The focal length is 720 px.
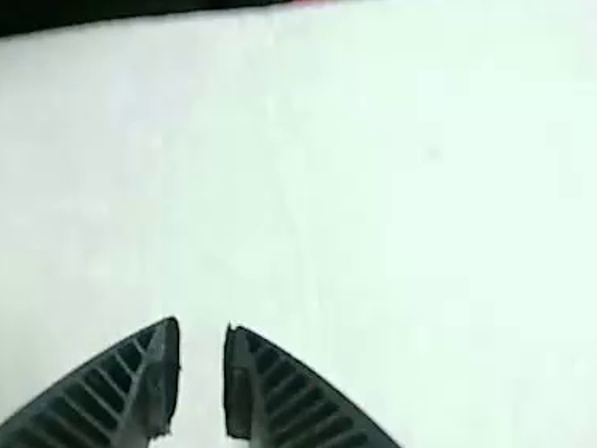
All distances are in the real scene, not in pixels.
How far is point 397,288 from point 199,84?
0.516 feet

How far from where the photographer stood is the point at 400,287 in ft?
1.071

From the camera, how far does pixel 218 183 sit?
0.353m

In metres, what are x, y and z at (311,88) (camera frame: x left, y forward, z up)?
(-0.007, 0.393, 0.073)

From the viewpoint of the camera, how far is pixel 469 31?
42.4 centimetres

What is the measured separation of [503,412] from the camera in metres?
0.297

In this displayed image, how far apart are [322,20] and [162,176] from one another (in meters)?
0.142

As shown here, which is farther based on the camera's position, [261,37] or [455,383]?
[261,37]

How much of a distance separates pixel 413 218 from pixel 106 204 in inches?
5.79

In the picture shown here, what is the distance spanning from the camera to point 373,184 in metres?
0.358

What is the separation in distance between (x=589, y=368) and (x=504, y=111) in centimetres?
14.4

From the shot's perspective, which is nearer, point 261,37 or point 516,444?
point 516,444

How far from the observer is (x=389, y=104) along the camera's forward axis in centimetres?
38.9

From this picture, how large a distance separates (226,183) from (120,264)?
67 mm

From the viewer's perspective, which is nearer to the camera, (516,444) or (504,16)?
(516,444)

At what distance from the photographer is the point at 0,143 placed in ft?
1.180

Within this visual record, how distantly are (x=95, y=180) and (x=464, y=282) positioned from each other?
0.596ft

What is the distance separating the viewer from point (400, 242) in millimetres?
340

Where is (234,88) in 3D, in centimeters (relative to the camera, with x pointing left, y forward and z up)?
(3.5, 39.0, 7.3)

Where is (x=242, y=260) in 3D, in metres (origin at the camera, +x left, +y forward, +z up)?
(0.026, 0.329, -0.016)

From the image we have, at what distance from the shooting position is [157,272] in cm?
32.2
